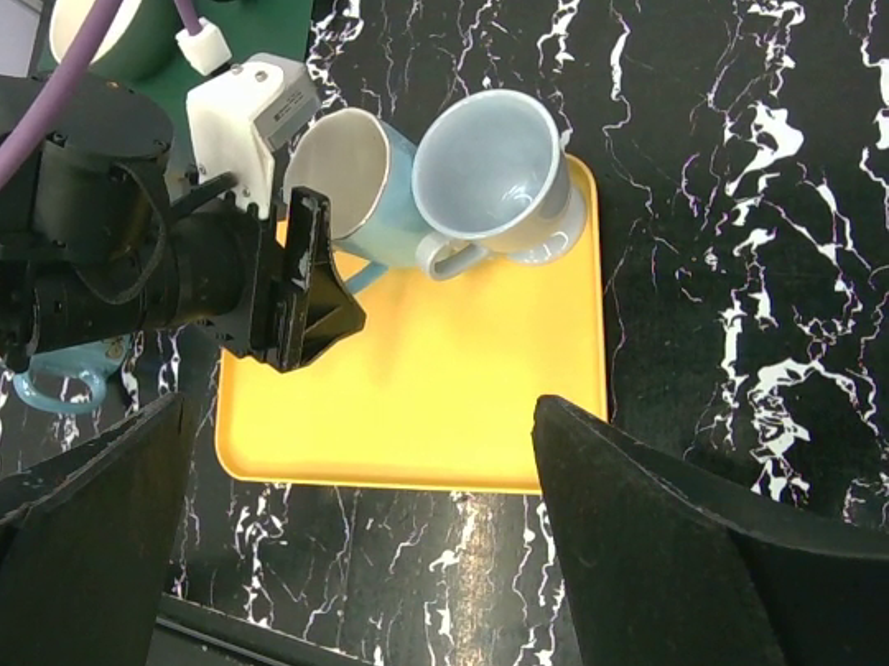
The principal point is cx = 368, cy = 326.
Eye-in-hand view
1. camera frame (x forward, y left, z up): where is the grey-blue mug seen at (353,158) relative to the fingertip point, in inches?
(9.4, 0.3, 4.7)
